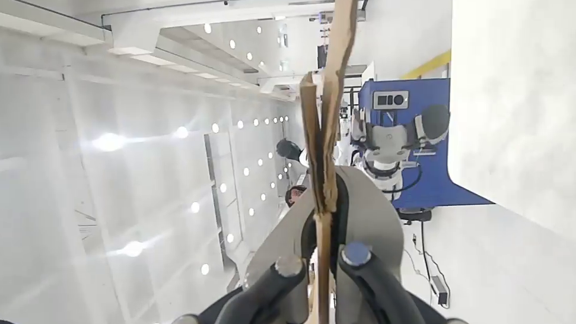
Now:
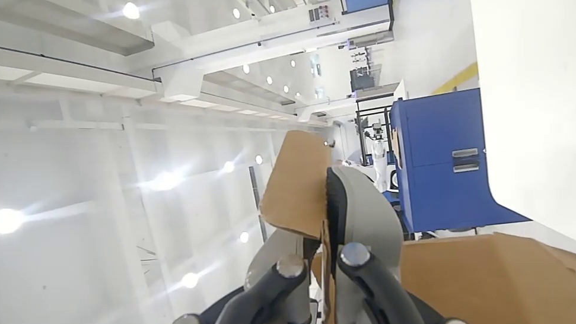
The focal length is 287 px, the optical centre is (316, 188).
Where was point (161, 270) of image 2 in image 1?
[101, 237]
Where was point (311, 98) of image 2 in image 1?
[275, 69]
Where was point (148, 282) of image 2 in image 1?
[86, 249]
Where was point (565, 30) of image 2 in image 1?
[531, 29]
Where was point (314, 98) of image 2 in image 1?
[278, 70]
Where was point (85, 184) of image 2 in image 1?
[18, 137]
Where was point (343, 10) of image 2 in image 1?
out of view
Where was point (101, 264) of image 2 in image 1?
[35, 227]
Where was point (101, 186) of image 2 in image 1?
[37, 140]
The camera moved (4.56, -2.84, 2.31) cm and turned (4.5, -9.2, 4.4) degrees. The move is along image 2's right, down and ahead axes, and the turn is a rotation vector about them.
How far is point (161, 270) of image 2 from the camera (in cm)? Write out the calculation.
In image 1: (101, 237)
Lens distortion: too large to triangulate
Depth by eye ≈ 405.7 cm
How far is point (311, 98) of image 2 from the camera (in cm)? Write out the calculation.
In image 1: (275, 69)
Lens distortion: small
With the camera's turn undone = (275, 69) rotated by (-4.5, 9.2, -4.4) degrees = (314, 97)
Parallax in x = 314 - 311 = 3 px, too small to triangulate
Depth by eye ≈ 772.9 cm
